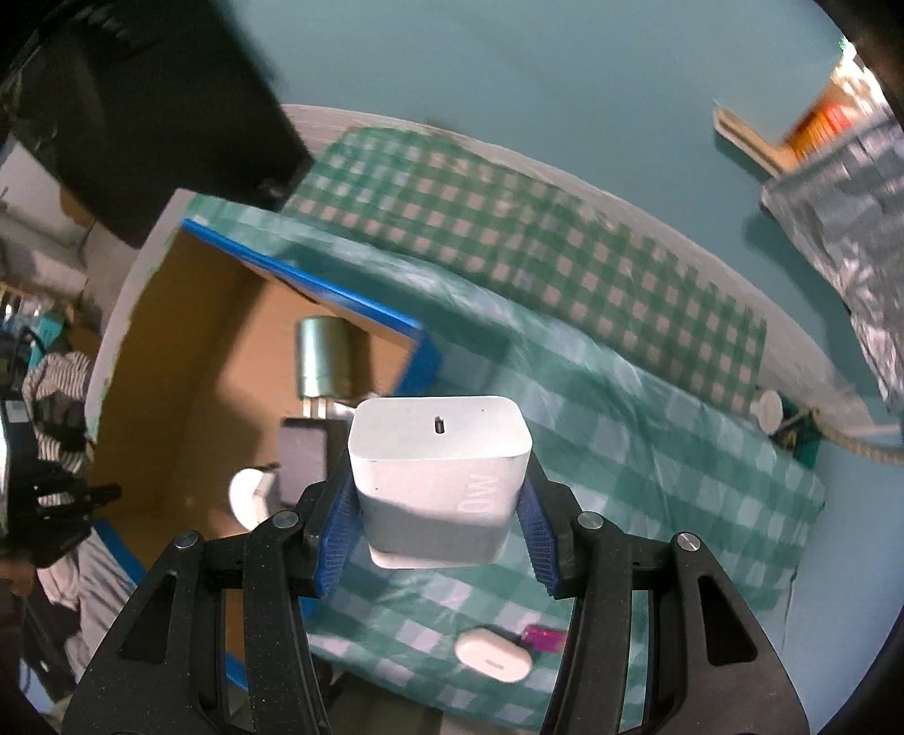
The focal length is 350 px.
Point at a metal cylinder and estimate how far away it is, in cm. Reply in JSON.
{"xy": [321, 338], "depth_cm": 25.4}
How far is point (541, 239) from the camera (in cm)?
62.1
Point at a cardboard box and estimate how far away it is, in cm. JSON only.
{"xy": [192, 381], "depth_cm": 29.5}
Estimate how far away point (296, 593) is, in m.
0.060
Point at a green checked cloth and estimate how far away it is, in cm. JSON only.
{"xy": [406, 192], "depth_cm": 70.3}
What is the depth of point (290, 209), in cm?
71.1
